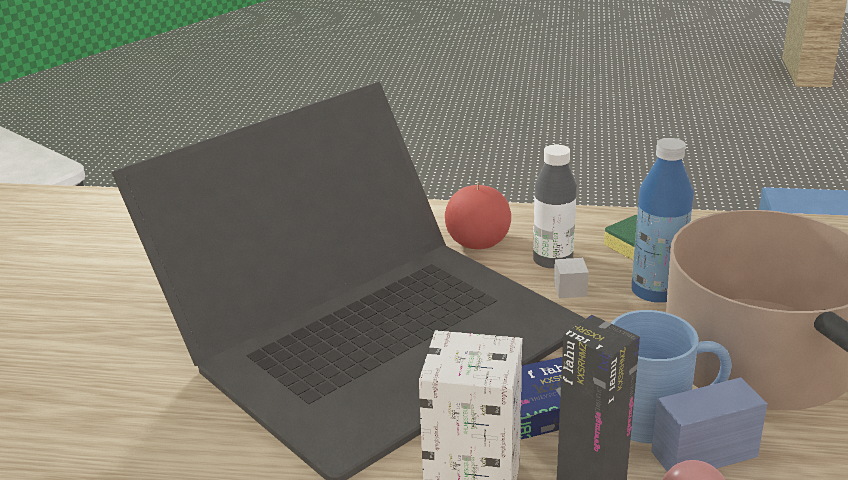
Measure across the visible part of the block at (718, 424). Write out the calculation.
Physical size: about 10.2 cm
Endpoints: (652, 442), (765, 413)
Apparent size = sqrt((765 - 652)^2 + (442 - 413)^2) = 117 px
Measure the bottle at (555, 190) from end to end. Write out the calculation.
Physical size: about 15.1 cm
Endpoints: (552, 268), (557, 145)
Apparent size = sqrt((557 - 552)^2 + (268 - 145)^2) = 123 px
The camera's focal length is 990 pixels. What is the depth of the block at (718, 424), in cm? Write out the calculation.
Depth = focal length * physical size / apparent size = 990 * 10.2 / 117 = 86.3 cm
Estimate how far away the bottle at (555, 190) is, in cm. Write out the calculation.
Depth = focal length * physical size / apparent size = 990 * 15.1 / 123 = 121.5 cm
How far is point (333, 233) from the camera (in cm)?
114.9
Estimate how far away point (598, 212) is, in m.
1.32
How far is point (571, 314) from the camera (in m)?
1.09
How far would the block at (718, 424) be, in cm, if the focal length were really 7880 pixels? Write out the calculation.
Depth = focal length * physical size / apparent size = 7880 * 10.2 / 117 = 687.0 cm
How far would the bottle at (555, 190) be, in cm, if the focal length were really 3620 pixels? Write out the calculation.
Depth = focal length * physical size / apparent size = 3620 * 15.1 / 123 = 444.4 cm
